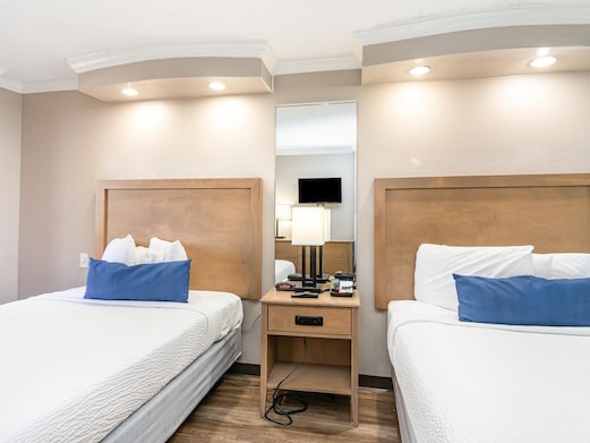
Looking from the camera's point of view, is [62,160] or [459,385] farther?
[62,160]

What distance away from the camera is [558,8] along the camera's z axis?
6.65ft

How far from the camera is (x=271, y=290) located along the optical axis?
2502 millimetres

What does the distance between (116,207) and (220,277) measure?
3.58 ft

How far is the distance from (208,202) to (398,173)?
57.8 inches

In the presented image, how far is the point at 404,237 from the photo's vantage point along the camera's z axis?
2543 mm

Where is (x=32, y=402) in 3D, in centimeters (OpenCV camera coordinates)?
(-78, 54, 105)

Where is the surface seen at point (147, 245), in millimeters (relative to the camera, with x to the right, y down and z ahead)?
(-1210, 195, 2897)

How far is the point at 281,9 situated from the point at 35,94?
2.55 metres

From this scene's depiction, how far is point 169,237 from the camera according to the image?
2864 millimetres

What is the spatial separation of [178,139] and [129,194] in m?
0.62

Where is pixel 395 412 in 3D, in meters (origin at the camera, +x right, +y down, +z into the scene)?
(0.64, 1.21, 2.27)

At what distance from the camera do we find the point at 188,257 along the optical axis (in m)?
2.82

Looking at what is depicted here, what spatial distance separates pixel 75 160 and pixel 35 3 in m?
1.40

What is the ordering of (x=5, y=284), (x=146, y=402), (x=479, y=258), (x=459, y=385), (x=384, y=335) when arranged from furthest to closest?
1. (x=5, y=284)
2. (x=384, y=335)
3. (x=479, y=258)
4. (x=146, y=402)
5. (x=459, y=385)

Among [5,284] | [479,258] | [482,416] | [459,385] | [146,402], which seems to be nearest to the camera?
[482,416]

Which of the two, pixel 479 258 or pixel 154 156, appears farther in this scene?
pixel 154 156

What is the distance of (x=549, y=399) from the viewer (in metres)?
1.06

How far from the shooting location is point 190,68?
8.18 feet

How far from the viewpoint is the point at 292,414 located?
2.22m

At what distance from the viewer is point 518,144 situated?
95.9 inches

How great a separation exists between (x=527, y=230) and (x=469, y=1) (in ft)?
4.79

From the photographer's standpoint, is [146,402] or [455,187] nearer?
[146,402]
